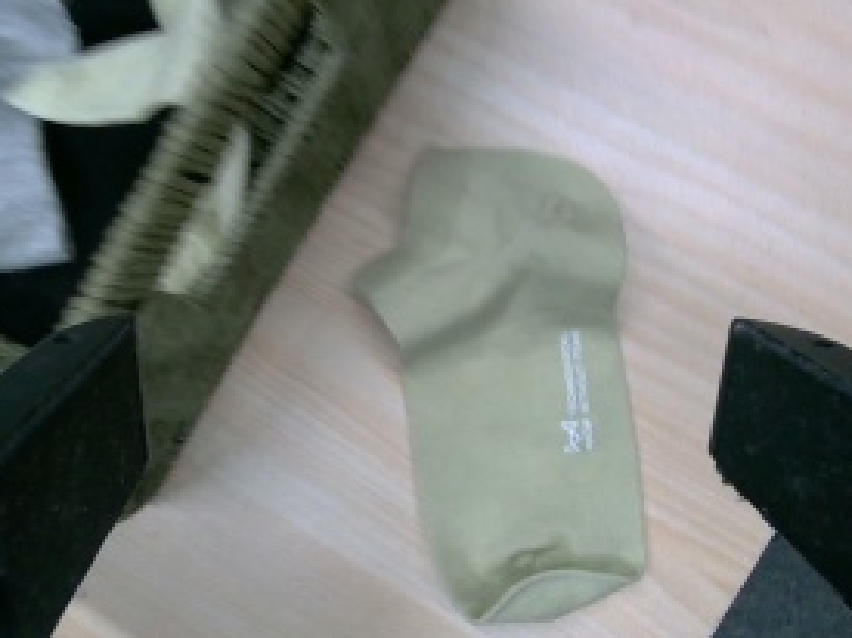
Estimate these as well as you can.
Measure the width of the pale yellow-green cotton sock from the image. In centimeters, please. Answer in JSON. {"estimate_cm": 7.6}
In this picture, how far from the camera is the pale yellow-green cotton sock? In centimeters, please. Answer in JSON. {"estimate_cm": 22.7}
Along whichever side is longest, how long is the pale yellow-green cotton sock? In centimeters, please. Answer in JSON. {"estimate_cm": 16.7}
